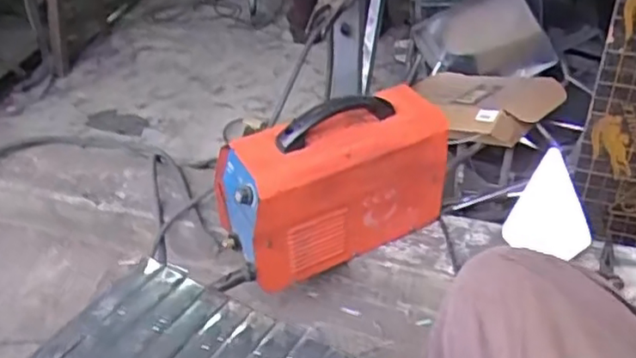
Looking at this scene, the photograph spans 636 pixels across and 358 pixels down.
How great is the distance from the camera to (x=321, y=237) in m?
0.947

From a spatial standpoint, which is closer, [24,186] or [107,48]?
[24,186]

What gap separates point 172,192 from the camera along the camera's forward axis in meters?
1.116

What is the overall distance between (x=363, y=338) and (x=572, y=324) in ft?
2.113

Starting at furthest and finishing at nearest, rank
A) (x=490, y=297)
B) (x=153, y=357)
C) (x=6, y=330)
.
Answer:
(x=6, y=330) > (x=153, y=357) > (x=490, y=297)

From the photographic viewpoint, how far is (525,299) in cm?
41.3

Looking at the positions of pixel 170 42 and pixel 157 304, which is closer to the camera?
pixel 157 304

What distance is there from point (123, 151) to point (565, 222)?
2.617ft

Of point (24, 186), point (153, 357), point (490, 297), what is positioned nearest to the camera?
point (490, 297)

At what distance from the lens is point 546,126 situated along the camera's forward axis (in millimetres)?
1622

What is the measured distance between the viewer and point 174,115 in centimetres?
204.0

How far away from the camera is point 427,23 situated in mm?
1660

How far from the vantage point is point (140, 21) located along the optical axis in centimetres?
245.7

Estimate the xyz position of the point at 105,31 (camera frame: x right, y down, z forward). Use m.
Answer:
(-0.802, -0.555, 2.420)

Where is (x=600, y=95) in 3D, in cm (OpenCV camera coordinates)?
(44.4, -13.0, 100.9)

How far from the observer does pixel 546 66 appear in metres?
1.673

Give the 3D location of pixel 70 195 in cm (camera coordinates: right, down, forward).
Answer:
(-43.3, 2.9, 112.4)

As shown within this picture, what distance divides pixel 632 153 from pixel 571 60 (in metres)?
0.683

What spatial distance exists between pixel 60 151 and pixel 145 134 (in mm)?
667

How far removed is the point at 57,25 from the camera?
2.049m

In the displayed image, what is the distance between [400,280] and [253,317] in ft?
1.626

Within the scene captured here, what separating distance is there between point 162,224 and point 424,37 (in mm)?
948

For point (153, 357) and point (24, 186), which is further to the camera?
point (24, 186)
